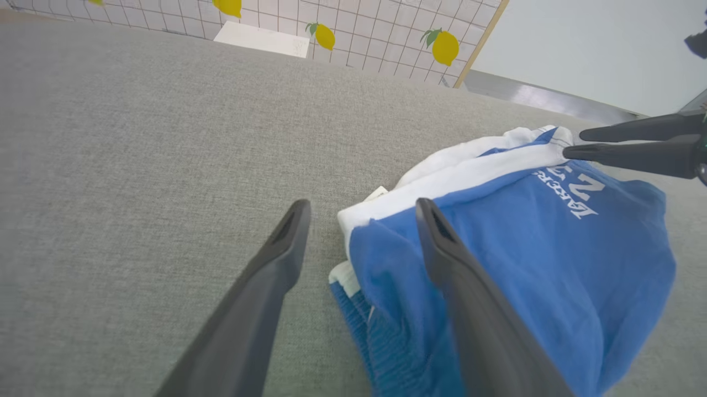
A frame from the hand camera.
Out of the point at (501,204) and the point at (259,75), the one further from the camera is the point at (259,75).
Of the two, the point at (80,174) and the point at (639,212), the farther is the point at (639,212).
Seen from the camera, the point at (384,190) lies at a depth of 7.3 in.
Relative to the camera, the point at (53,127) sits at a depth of 6.8 in.
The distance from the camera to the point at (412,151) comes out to 8.9 in.
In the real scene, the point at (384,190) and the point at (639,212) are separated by 7.5 in, point to point.
